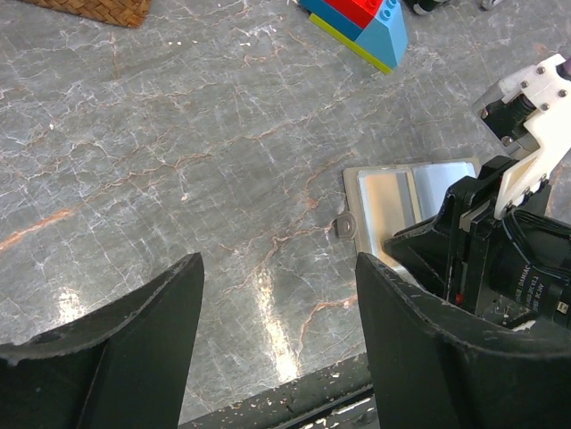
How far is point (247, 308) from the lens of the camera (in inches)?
11.93

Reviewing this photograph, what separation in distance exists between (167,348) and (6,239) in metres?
0.222

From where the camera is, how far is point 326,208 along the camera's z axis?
34.2 centimetres

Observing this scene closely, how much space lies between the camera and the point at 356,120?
37.0cm

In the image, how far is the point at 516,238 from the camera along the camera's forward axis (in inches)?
8.83

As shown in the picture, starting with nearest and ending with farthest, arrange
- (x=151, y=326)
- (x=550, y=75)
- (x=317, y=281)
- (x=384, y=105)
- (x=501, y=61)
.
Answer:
(x=151, y=326), (x=550, y=75), (x=317, y=281), (x=384, y=105), (x=501, y=61)

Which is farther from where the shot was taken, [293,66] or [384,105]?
[384,105]

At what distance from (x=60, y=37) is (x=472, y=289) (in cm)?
34.5

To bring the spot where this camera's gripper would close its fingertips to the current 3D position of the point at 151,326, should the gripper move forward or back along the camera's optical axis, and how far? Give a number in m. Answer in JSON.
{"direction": "back", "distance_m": 0.059}

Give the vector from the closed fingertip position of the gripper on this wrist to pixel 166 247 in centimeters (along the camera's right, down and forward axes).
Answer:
(-8.7, 0.6, 14.2)

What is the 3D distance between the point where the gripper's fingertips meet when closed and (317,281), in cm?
18.4

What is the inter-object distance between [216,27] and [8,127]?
0.182 m

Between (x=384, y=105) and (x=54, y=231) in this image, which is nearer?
(x=54, y=231)

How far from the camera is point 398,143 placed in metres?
0.382

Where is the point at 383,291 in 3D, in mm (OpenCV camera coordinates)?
(28, 22, 112)

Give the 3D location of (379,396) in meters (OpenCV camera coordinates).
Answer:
(0.029, 0.057, 0.120)

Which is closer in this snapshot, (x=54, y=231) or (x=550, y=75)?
(x=550, y=75)

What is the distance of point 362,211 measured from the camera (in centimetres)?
34.7

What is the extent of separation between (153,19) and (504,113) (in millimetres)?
276

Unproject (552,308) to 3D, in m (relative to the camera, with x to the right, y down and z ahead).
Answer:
(0.146, 0.052, 0.209)

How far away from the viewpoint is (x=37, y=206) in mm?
267

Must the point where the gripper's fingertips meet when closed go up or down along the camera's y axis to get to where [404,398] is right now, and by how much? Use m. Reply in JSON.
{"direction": "down", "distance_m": 0.025}

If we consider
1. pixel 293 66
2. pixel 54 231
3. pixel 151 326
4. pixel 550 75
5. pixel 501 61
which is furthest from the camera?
pixel 501 61

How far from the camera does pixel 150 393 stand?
0.089 m

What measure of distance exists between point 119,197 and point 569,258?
0.290 meters

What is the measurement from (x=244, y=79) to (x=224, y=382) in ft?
0.816

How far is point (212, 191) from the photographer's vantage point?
311 millimetres
